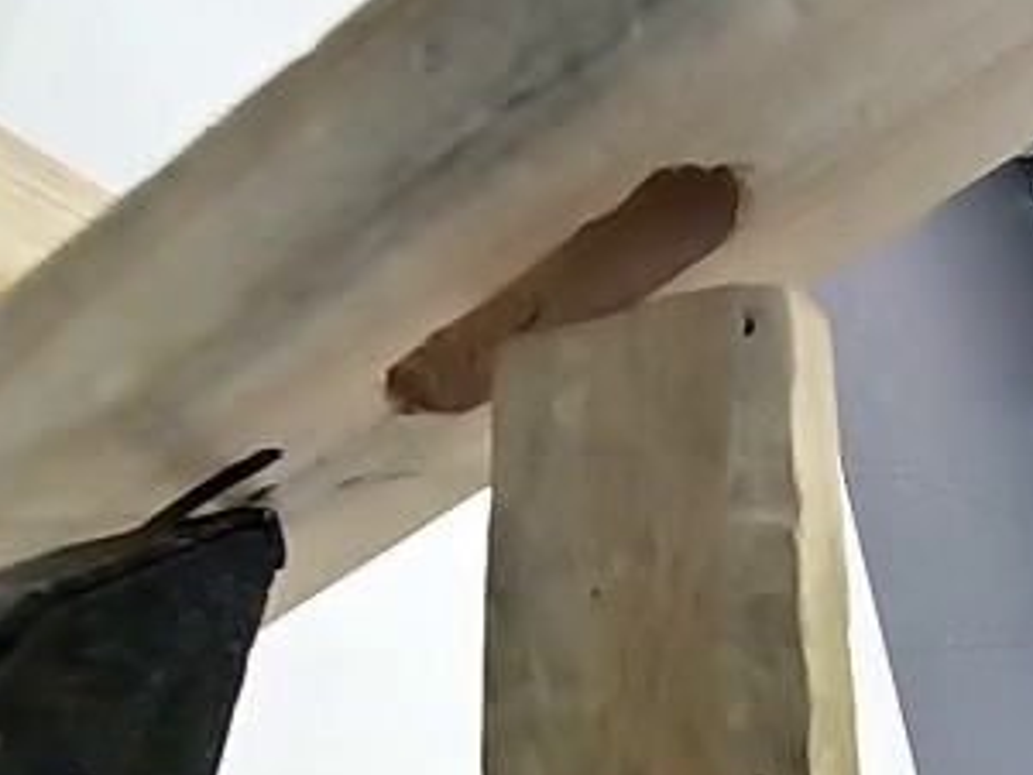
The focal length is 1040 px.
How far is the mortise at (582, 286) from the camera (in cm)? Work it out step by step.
Physical size ≈ 3.7 cm
Edge pixels: (410, 412), (737, 173)
Size in pixels = √((737 − 410)² + (412 − 173)²) = 405 px
Distance from the camera = focal length × physical size / size in pixels = 1040 × 3.7 / 405 = 9.5 cm
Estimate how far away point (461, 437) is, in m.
0.104
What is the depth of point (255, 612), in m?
0.095
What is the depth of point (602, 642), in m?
0.077
